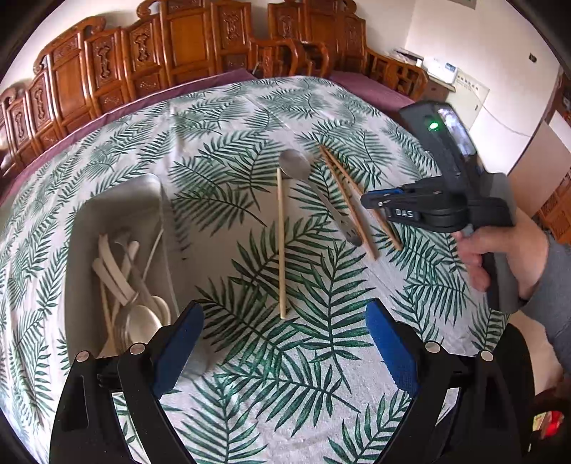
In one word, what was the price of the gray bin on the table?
Unknown
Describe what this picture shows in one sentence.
A table covered with a leaf-patterned cloth holds a gray bin of utensils, a few thin sticks and a metal spoon, while a person's hand holds a black device on the right and black gripper fingers show at the bottom.
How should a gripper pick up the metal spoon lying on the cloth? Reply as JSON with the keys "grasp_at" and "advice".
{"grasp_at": "middle of the handle", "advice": "close the fingers across the handle and lift slowly so the spoon does not twist"}
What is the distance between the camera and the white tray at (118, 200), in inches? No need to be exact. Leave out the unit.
8
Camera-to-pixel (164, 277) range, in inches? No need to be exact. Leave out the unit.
8
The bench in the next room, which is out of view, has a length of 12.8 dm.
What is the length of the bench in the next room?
It is 12.8 dm.
